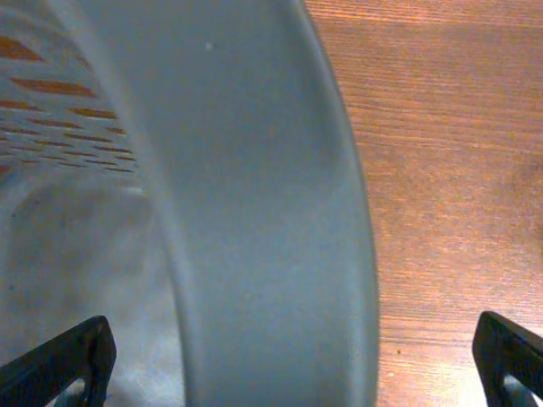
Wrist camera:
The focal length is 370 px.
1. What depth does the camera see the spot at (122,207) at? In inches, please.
Approximately 12.1 inches.
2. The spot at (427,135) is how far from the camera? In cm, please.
Approximately 29.9 centimetres.
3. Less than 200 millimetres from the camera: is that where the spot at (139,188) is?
No.
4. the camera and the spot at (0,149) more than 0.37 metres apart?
No.
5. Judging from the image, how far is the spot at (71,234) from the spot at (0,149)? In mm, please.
Approximately 86 millimetres.
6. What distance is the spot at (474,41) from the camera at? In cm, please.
Approximately 29.6 centimetres.
